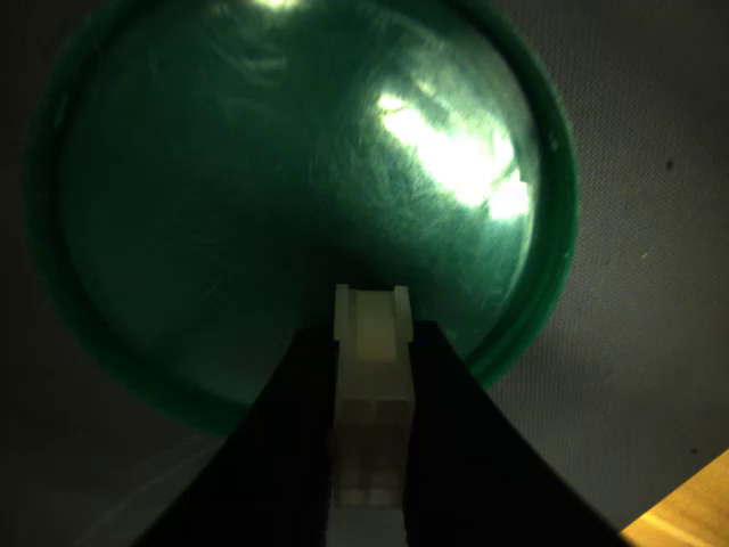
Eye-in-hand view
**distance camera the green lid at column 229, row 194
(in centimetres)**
Around 13 cm.

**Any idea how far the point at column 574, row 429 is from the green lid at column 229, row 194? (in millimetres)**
Approximately 95 mm.

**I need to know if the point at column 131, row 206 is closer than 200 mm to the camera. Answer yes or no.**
Yes

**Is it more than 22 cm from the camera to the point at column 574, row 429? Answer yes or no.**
No

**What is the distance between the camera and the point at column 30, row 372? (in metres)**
The camera is 0.15 m from the point at column 30, row 372.

